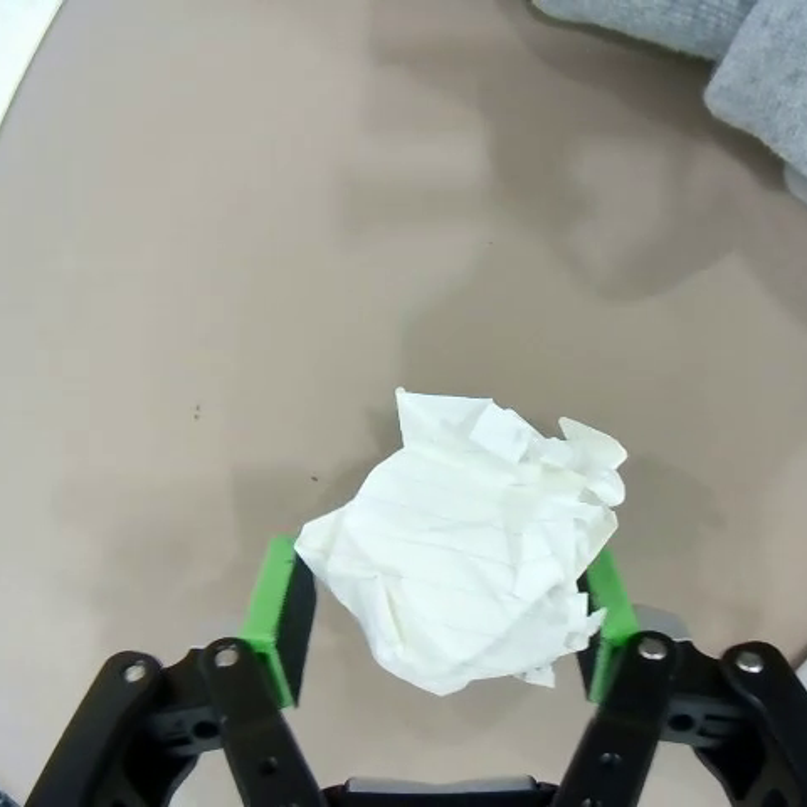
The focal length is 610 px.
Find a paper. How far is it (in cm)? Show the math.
Pixel: (461, 547)
Edges: (423, 686), (493, 404)
Size in the image = sqrt((493 - 423)**2 + (686 - 404)**2) = 291 px
Physical size ~ 6.0 cm
Depth = focal length * physical size / size in the image = 610 * 6.0 / 291 = 12.6 cm
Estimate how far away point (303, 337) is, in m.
0.147
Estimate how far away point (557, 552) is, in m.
0.112
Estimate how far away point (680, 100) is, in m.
0.125
